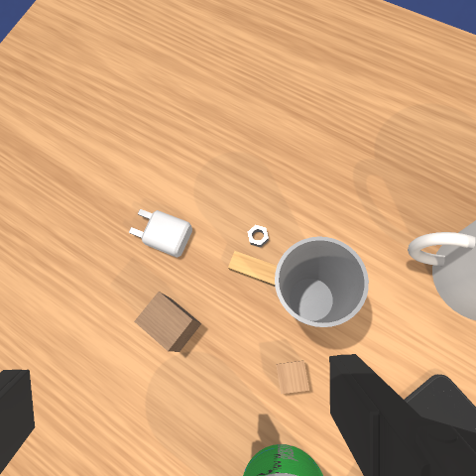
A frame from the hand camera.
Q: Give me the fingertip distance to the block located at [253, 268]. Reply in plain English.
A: The gap from the gripper tips to the block located at [253, 268] is around 30.8 cm.
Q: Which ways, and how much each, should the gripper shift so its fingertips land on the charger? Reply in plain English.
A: The fingertips will meet the charger after a gripper-frame move of 3.9 cm to the left, 1.2 cm up and 32.0 cm forward.
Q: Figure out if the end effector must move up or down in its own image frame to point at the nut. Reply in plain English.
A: For the fingers to point right at the nut, the wrist-cam view says move up.
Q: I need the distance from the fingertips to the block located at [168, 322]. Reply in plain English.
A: Distance from the claw tips to the block located at [168, 322] is estimated at 27.1 cm.
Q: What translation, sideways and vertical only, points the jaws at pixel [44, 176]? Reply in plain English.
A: Lining the jaws up with pixel [44, 176] requires a translation of 18.8 cm to the left and 7.1 cm up.
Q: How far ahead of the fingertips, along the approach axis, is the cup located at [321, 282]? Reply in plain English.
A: In the pointing direction, the distance still to close between the jaws and the cup located at [321, 282] is 29.5 cm.
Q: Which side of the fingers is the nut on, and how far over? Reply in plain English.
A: The side offset from the fingertips to the nut works out to 5.5 cm to the right.
